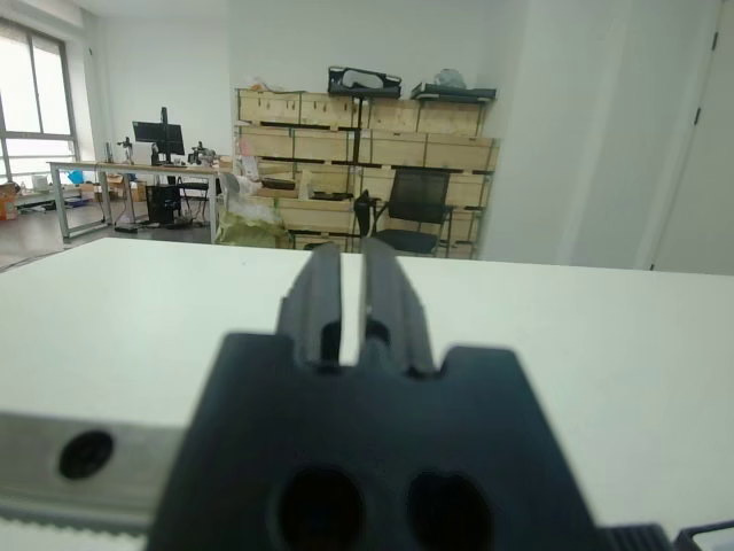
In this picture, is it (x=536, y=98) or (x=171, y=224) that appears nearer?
(x=536, y=98)

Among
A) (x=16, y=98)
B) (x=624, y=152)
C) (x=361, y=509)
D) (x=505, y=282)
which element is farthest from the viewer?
(x=16, y=98)

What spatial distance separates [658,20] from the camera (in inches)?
74.96

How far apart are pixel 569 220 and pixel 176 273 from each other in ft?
8.86

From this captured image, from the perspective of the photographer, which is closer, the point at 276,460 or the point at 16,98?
the point at 276,460

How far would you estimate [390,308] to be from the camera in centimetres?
8.3

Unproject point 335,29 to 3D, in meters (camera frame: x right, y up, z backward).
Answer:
(-0.091, 1.979, -2.693)

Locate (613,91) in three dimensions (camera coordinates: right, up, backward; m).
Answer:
(1.688, 1.180, -2.111)

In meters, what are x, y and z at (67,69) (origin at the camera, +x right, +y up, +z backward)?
(-3.616, 2.686, -4.266)

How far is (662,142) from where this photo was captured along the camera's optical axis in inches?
83.78

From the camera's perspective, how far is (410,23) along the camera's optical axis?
266.5 cm

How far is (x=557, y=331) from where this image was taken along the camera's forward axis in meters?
0.40

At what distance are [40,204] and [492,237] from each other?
211.56 inches

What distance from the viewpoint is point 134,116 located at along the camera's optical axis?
4.43 meters

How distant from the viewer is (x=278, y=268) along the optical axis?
0.56 m

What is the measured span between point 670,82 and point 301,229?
8.815 feet

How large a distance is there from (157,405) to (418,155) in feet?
9.07

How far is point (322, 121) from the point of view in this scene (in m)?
2.71

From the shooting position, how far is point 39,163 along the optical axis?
4.27m

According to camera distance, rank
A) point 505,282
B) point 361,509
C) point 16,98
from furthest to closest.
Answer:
1. point 16,98
2. point 505,282
3. point 361,509

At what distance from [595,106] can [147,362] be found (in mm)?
2876

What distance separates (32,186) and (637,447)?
5921 millimetres

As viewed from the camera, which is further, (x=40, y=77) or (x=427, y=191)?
(x=40, y=77)
